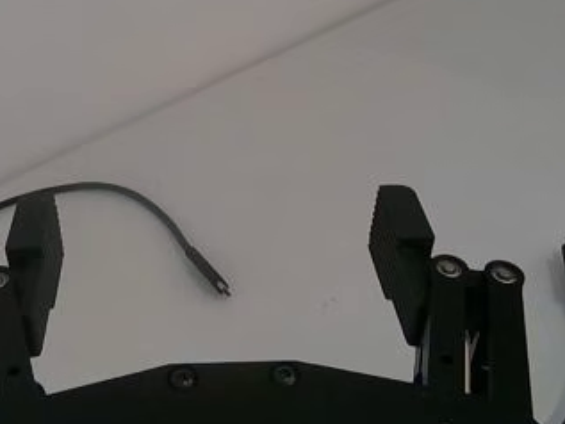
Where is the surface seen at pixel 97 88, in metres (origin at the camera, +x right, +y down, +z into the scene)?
(-0.150, -0.100, 0.552)

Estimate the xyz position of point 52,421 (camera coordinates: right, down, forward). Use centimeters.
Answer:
(-3.5, 3.2, 10.6)

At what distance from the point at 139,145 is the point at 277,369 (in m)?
0.443

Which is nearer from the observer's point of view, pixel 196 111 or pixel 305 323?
pixel 305 323

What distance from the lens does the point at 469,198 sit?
40.1 cm

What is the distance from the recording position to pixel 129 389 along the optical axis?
4.40 inches

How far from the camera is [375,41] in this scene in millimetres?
624

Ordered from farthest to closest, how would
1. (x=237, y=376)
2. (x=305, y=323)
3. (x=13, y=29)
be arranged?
(x=13, y=29) > (x=305, y=323) > (x=237, y=376)

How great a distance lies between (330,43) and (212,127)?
166 millimetres

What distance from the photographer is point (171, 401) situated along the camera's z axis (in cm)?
11.0

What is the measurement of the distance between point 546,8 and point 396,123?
0.217 metres

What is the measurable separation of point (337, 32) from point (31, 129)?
298 mm

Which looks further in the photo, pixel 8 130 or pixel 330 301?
pixel 8 130

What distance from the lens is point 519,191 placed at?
0.399 m

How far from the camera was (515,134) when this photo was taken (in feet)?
1.473

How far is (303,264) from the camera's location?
0.381 m

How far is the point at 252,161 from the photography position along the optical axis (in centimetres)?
48.3
